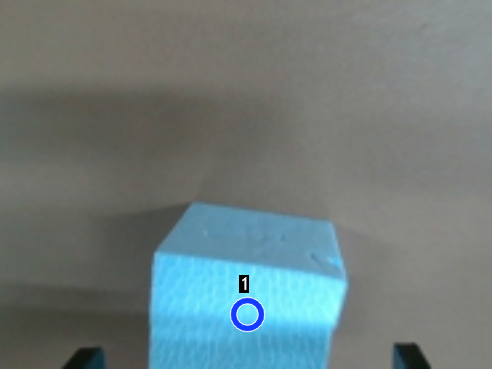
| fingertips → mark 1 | 2.4 cm |
